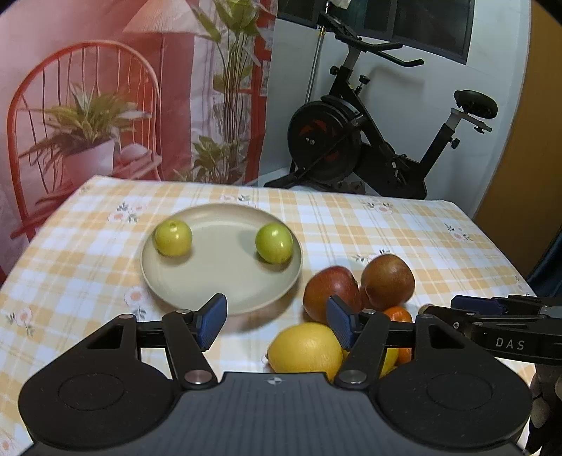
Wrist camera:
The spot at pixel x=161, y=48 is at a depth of 0.487 m.
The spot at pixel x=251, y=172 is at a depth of 1.113 m.
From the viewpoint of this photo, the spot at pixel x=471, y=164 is 1.072 m away.
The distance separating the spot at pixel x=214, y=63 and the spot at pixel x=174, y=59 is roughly 0.157 m.
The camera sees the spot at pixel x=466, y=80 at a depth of 0.879 m.
